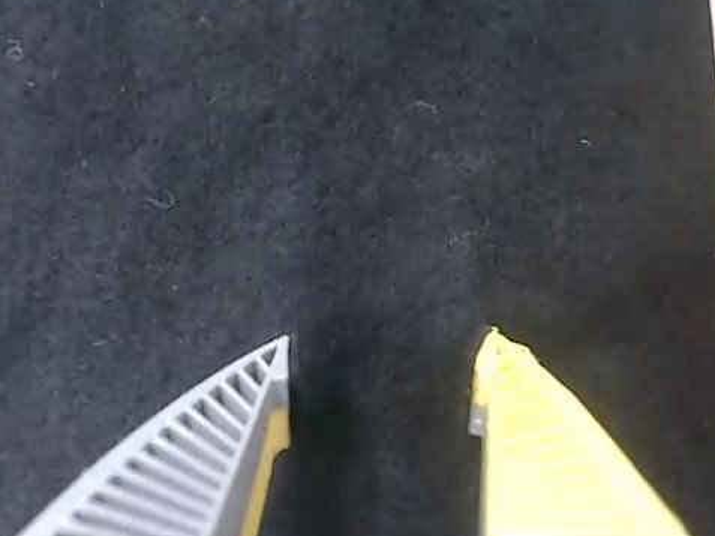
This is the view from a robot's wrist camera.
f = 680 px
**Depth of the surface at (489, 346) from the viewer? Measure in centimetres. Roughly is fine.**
12 centimeters

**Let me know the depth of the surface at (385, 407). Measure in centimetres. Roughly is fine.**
14 centimeters

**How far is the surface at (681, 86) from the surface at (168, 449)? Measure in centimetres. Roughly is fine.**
12 centimeters

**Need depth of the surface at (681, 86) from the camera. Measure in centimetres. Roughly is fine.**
14 centimeters

